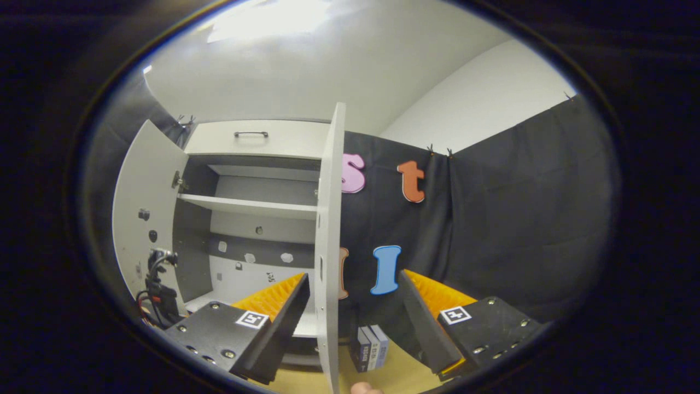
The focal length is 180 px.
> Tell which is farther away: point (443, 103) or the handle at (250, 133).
Point (443, 103).
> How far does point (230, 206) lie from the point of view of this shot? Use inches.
18.8 in.
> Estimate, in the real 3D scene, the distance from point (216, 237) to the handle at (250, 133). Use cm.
51.5 cm.
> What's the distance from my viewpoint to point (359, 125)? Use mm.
2250 mm.
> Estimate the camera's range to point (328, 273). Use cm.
20.1 cm.
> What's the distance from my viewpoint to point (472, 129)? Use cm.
90.7 cm.
